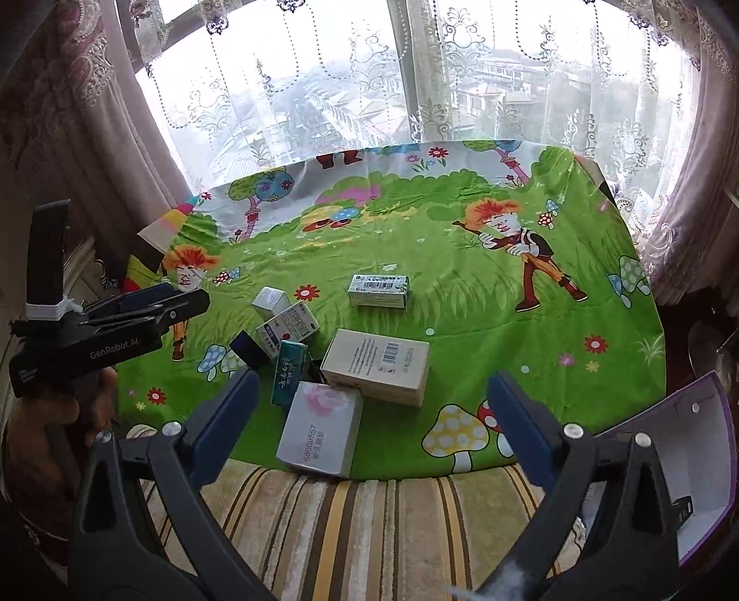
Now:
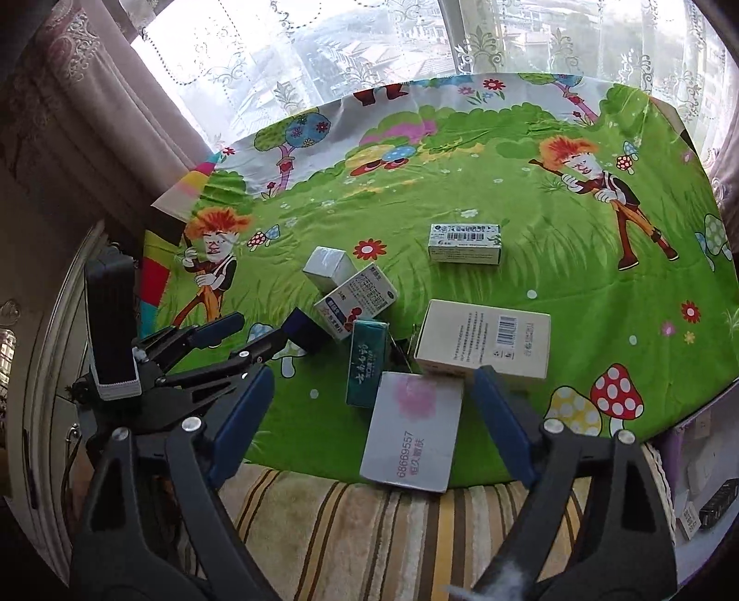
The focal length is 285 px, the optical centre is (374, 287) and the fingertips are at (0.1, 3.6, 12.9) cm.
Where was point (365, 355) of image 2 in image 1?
[287, 366]
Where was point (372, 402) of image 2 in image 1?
[290, 402]
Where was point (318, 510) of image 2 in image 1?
[243, 483]
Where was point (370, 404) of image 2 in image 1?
[288, 404]
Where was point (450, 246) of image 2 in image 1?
[365, 292]
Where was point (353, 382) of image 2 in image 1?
[277, 386]
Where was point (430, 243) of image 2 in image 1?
[350, 289]
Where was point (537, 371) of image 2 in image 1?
[412, 383]
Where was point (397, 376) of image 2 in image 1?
[310, 385]
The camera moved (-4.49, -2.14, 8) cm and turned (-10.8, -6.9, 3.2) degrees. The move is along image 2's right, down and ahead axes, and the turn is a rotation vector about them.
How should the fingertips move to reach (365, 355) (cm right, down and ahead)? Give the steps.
Match in image 1: (287, 366)
Lens distortion: too large to triangulate
Estimated depth ≈ 21.8 cm
Right of the camera = (x − centre x) × depth ÷ focal length = (365 − 374) × 21.8 ÷ 285 = -0.7 cm
Down from the camera = (y − centre y) × depth ÷ focal length = (355 − 287) × 21.8 ÷ 285 = 5.2 cm
Offset = (right, down, depth) − fingertips = (-0.7, 5.2, 21.8) − (0.1, 3.6, 12.9) = (-0.8, 1.6, 8.9) cm
Between the fingers? no
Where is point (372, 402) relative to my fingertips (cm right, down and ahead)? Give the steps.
Match in image 1: (290, 402)
Lens distortion: too large to triangulate
Estimated depth ≈ 21.6 cm
Right of the camera ≈ -0.1 cm
Down from the camera ≈ 9.2 cm
Offset = (right, down, depth) − fingertips = (-0.1, 9.2, 21.6) − (0.1, 3.6, 12.9) = (-0.2, 5.6, 8.7) cm
Between the fingers? no
